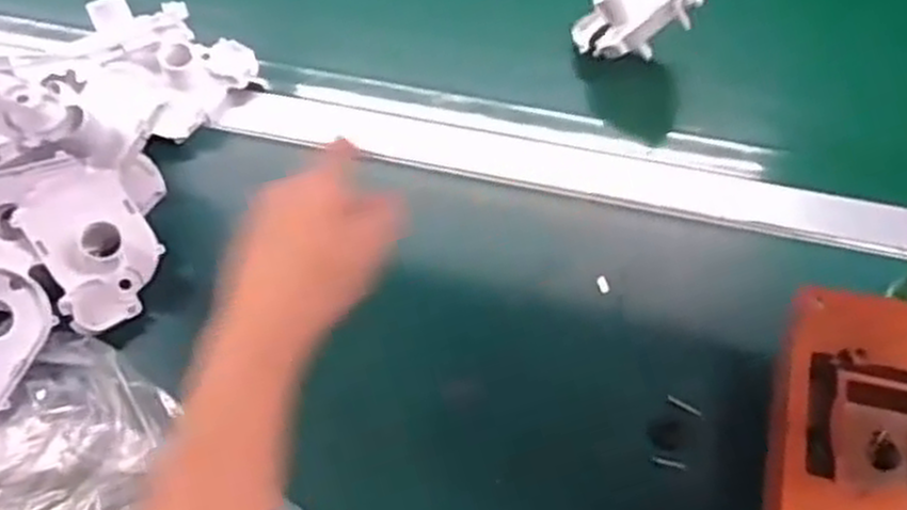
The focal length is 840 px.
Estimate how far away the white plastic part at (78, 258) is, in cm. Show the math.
Opposite edges: (48, 172), (133, 318)
Actual size ≈ 10.9 cm
Size in pixels = √((133 - 48)² + (318 - 172)²) = 169 px
Depth = focal length × actual size / size in pixels = 840 × 10.9 / 169 = 54.2 cm
